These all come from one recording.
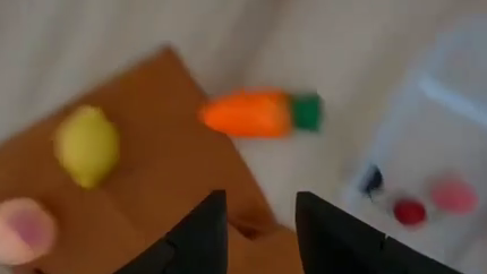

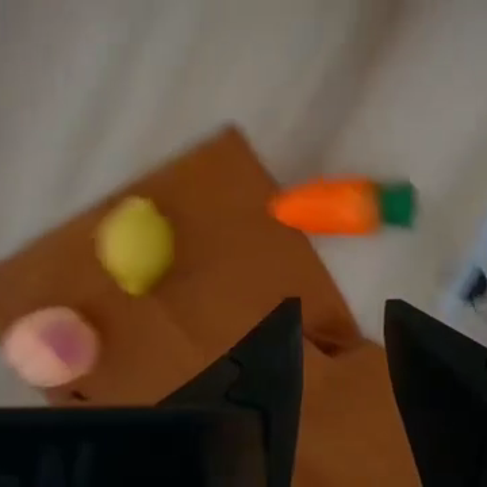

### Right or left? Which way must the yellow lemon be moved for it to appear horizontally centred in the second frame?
right

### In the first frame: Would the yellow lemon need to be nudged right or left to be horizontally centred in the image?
right

